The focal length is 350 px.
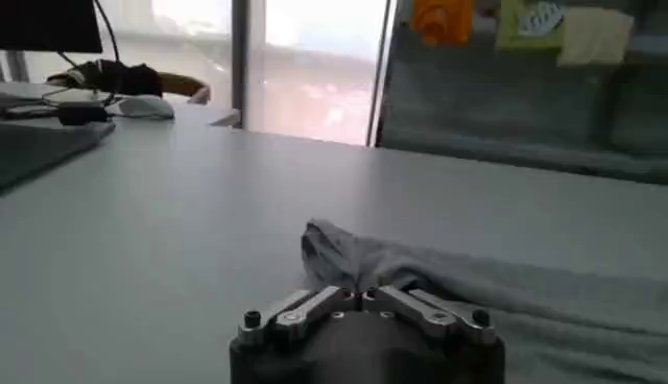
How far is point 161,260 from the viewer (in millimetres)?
260

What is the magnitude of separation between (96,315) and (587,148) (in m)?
1.463

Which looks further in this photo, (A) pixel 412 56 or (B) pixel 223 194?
(A) pixel 412 56

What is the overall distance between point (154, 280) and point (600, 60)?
4.261 feet

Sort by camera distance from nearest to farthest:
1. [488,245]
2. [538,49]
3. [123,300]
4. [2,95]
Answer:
[123,300]
[488,245]
[2,95]
[538,49]

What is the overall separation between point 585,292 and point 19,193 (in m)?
0.509

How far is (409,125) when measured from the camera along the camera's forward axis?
1.206 m

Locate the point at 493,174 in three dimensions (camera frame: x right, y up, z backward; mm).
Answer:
(261, 35, -568)

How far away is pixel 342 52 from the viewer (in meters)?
1.624

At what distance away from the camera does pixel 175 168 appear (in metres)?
0.439

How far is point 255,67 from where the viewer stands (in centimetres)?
170.4

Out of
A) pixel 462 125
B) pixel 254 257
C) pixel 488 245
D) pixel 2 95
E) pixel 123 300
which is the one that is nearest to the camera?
pixel 123 300

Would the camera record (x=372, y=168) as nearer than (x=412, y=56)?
Yes

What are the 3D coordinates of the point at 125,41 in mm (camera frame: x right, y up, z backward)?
(-1068, 790, -1741)

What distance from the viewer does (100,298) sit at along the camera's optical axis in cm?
21.5

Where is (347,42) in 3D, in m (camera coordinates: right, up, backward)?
(0.055, 0.719, -1.605)

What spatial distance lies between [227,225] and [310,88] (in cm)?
149.4

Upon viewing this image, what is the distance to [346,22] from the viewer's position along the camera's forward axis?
157.4 centimetres

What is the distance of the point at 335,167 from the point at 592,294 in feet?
1.107

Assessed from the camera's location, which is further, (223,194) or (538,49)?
(538,49)

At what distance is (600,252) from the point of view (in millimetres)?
353

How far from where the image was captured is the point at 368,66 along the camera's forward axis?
162.6 centimetres

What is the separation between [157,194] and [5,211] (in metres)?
0.119
